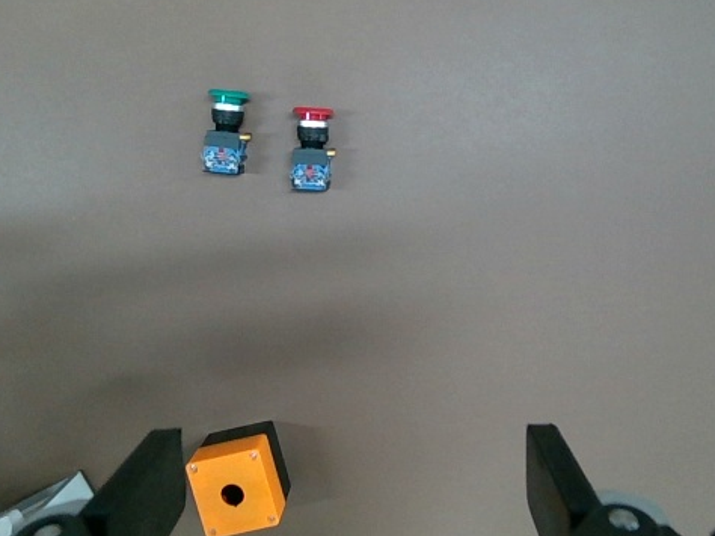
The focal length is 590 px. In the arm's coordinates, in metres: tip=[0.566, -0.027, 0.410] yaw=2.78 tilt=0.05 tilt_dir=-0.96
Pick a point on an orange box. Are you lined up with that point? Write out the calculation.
Orange box: at (237, 477)
Going straight down, the gripper lands at: (397, 247)
Gap right in the picture ≈ -0.153 m
Gap up in the picture ≈ -0.209 m
Picture right, in the arm's axes = (cos(yaw), sin(yaw)) = (cos(2.78), sin(2.78)) = (-0.935, 0.354)
Picture up, in the arm's axes = (-sin(yaw), cos(yaw)) = (-0.354, -0.935)
Move = gap right × picture right + gap up × picture up = -0.153 × (-0.935, 0.354) + (-0.209) × (-0.354, -0.935) = (0.217, 0.141) m
New position = tip + move = (0.566, -0.027) + (0.217, 0.141) = (0.783, 0.114) m
Length of the move = √(0.217² + 0.141²) = 0.259 m
Lined up (within 0.02 m)? 0.259 ≥ 0.02, so no
